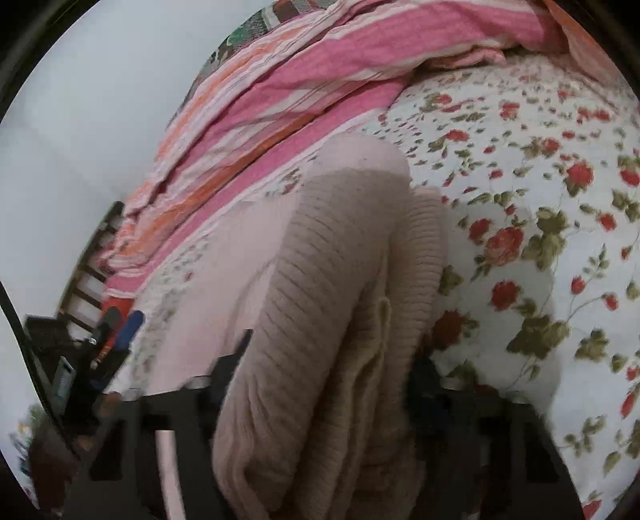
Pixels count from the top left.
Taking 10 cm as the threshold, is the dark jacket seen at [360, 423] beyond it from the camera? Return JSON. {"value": null}
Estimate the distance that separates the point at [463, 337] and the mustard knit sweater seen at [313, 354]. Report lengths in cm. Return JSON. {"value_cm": null}
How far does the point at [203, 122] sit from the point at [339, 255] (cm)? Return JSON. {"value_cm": 43.5}
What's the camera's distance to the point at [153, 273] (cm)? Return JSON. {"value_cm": 63.1}
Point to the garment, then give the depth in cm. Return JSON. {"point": [339, 280], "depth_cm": 7.0}
